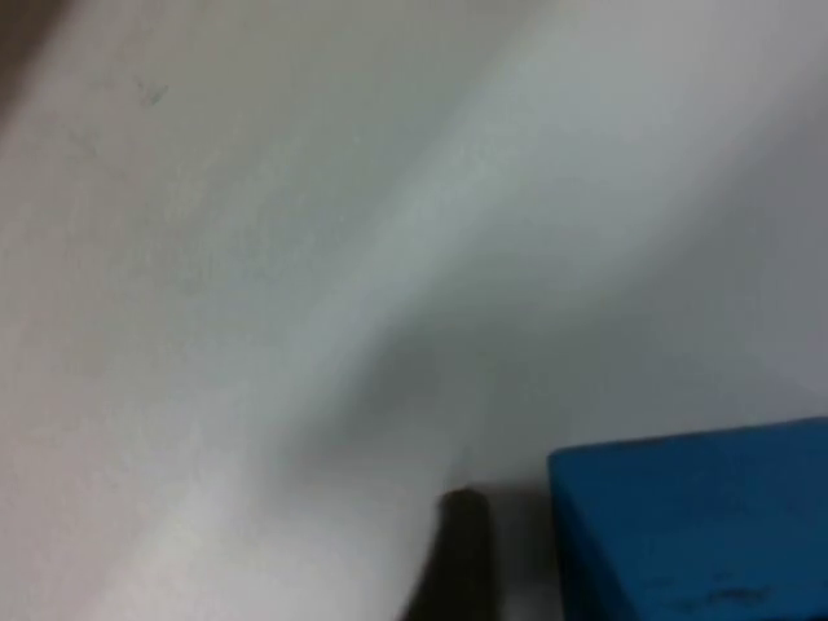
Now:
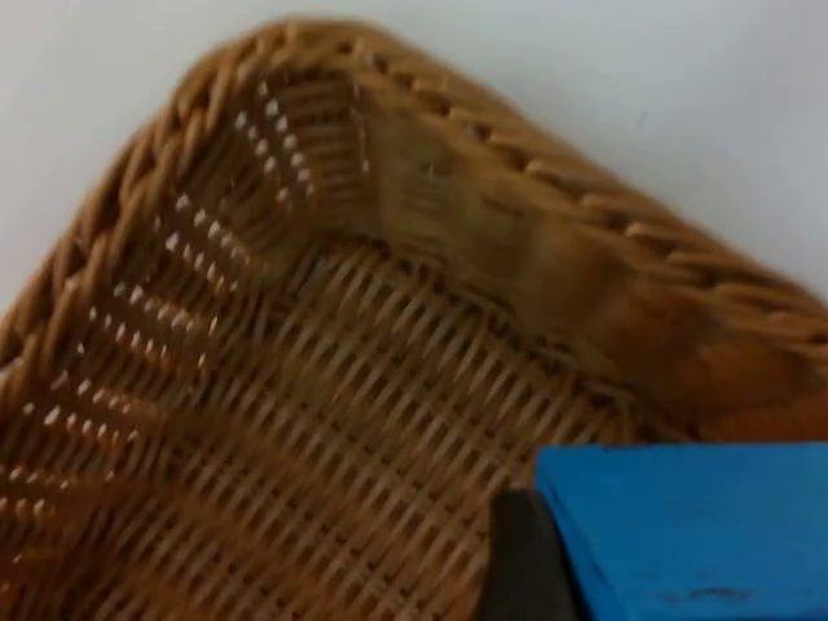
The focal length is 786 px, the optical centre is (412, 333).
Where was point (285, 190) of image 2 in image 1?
out of view
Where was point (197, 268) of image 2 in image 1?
out of view
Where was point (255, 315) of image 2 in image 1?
out of view
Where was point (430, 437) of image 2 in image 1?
out of view
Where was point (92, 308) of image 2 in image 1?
out of view
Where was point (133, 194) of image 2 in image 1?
out of view
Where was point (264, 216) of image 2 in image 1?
out of view
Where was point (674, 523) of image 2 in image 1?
on the gripper
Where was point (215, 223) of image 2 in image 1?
out of view
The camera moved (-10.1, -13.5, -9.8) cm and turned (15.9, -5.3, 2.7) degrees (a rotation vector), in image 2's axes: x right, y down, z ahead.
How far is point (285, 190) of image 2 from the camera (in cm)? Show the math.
In image 1: out of view, so can't triangulate
Depth ≈ 21.0 cm
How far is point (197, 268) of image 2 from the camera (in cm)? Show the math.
In image 1: out of view, so can't triangulate
Depth ≈ 20.6 cm
